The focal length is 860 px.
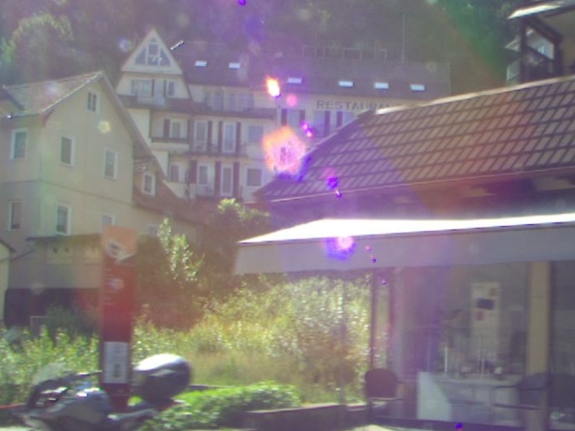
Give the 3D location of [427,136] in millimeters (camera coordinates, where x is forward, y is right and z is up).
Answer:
(11324, 1873, 998)

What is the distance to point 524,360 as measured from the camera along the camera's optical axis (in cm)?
1138

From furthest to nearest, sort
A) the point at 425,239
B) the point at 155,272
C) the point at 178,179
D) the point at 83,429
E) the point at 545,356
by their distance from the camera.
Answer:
the point at 178,179
the point at 155,272
the point at 545,356
the point at 425,239
the point at 83,429

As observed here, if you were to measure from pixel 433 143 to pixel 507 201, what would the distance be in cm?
155

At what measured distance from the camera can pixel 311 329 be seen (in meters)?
20.0

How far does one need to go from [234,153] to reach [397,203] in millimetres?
55756

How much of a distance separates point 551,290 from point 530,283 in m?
1.84

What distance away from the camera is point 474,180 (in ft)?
32.3

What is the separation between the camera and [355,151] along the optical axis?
12109mm

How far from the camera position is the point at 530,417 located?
10.5 metres

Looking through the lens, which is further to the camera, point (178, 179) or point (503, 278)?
point (178, 179)

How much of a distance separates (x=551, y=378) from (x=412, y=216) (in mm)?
2564

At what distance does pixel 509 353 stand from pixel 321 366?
7083 millimetres

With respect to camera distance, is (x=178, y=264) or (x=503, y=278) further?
(x=178, y=264)

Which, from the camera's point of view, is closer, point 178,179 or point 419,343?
point 419,343

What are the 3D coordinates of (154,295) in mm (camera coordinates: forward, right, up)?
(41297, -6073, -3665)

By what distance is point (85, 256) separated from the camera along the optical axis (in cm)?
4452

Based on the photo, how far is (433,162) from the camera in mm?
10611

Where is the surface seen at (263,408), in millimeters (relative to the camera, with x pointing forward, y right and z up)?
(10799, -291, -2353)

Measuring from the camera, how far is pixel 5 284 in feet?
138

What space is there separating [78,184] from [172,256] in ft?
28.2

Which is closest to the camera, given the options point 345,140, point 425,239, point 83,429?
point 83,429

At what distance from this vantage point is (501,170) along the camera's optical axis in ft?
31.6
